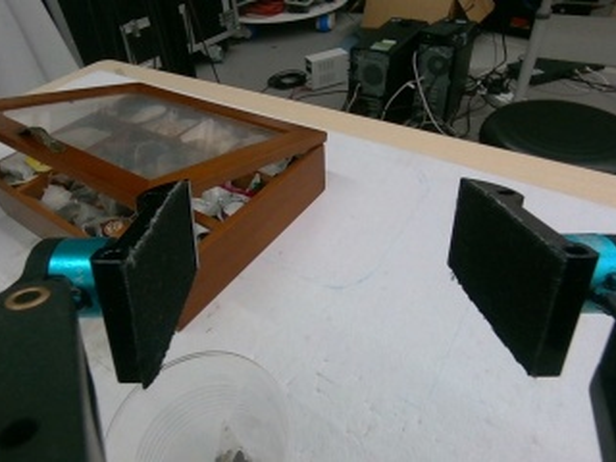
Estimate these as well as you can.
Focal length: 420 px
1. How much farther off is point (412, 106) than point (345, 384), in inches?
58.9
2. How much greater is the camera distance to point (555, 439) than to point (158, 416), in inches?
2.2
3. Camera-wise, point (545, 289) or point (462, 314), which is closer?
point (545, 289)
4. Estimate how far point (462, 314) lies from point (545, 289) in the physical scene. Give it in inches.
9.4
5. How far into the scene is point (547, 195), counting from the camera, in inches?
15.3
6. Based on this photo, what's the distance between point (412, 106) and point (158, 416), in inches?
69.3
